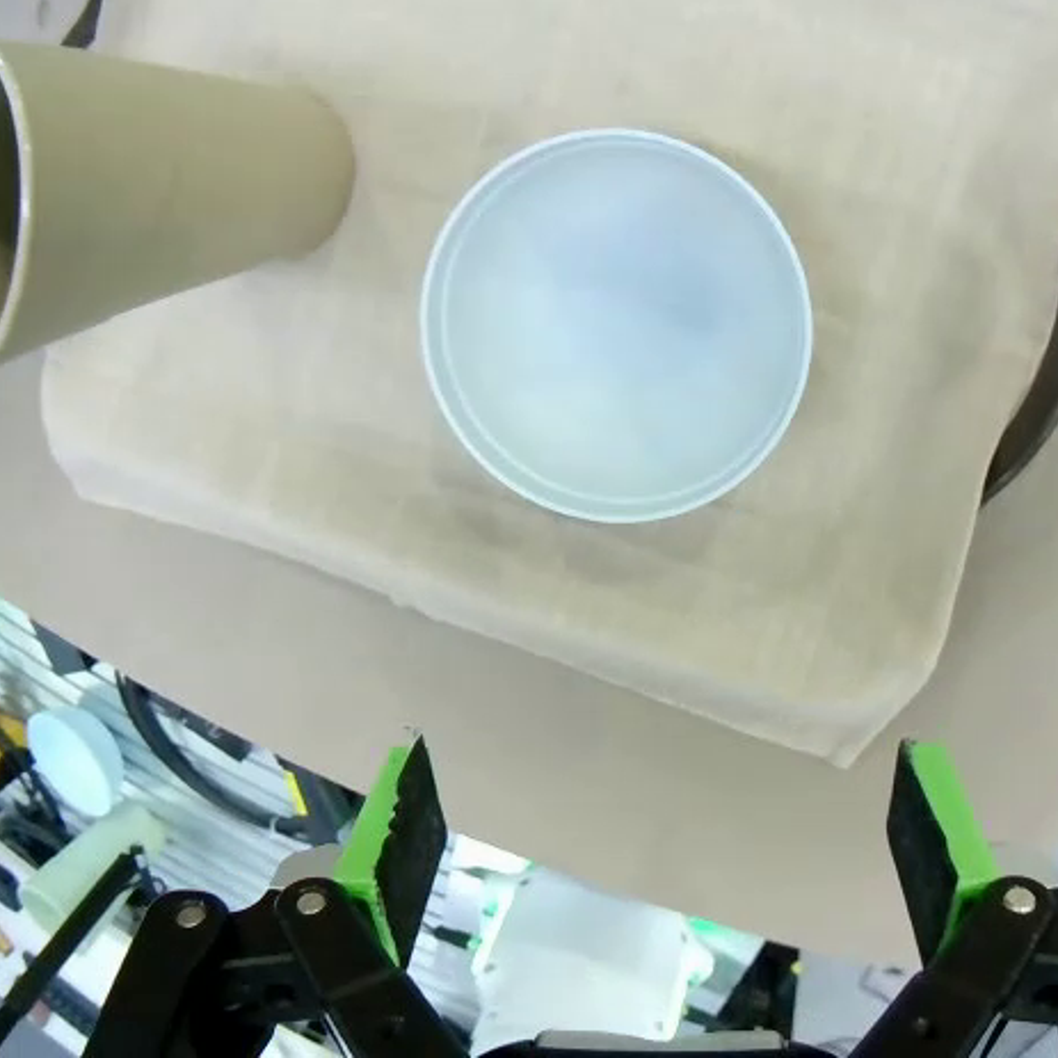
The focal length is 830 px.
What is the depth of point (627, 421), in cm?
27.3
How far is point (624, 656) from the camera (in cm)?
31.2
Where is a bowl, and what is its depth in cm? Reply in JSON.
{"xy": [615, 321], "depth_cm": 27.0}
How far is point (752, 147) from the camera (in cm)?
24.9
